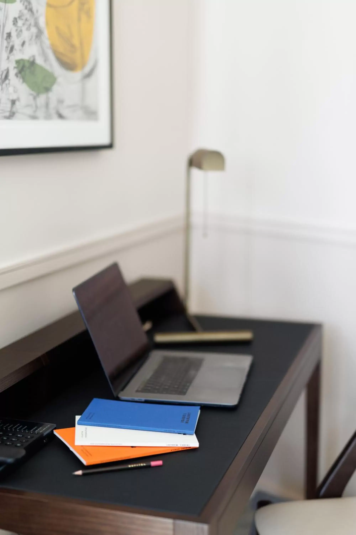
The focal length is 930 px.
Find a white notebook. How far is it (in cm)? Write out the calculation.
Location: (130, 437)
Edge pixels: (75, 434), (198, 442)
Size in the image = √((198 - 75)² + (442 - 434)²) = 123 px
Physical size ≈ 19.1 cm
Depth = focal length × physical size / size in the image = 930 × 19.1 / 123 = 144.4 cm
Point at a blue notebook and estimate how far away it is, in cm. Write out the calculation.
Location: (141, 417)
Edge pixels: (83, 412), (197, 419)
Size in the image = √((197 - 83)² + (419 - 412)²) = 114 px
Physical size ≈ 18.5 cm
Depth = focal length × physical size / size in the image = 930 × 18.5 / 114 = 150.9 cm
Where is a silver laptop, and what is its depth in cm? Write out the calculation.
Location: (156, 365)
Edge pixels: (73, 292), (233, 405)
Size in the image = √((233 - 73)² + (405 - 292)²) = 196 px
Physical size ≈ 35.6 cm
Depth = focal length × physical size / size in the image = 930 × 35.6 / 196 = 168.9 cm
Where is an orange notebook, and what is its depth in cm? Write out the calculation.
Location: (108, 450)
Edge pixels: (54, 434), (194, 449)
Size in the image = √((194 - 54)² + (449 - 434)²) = 141 px
Physical size ≈ 21.4 cm
Depth = focal length × physical size / size in the image = 930 × 21.4 / 141 = 141.1 cm
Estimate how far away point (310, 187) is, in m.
2.179
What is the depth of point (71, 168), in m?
1.851
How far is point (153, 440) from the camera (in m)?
1.437
